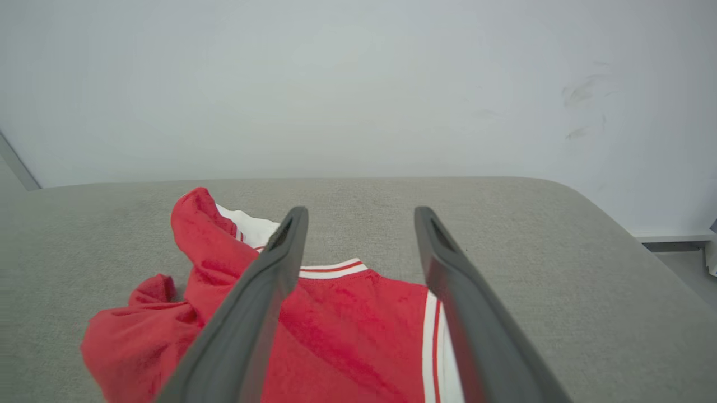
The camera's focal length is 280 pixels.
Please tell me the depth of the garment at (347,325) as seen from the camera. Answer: around 23.2 centimetres
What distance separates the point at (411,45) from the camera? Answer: around 50.9 centimetres
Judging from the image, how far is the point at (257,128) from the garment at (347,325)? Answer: around 50.4 centimetres
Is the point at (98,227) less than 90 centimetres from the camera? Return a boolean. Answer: true
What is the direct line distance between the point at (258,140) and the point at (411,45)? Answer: around 37.7 centimetres
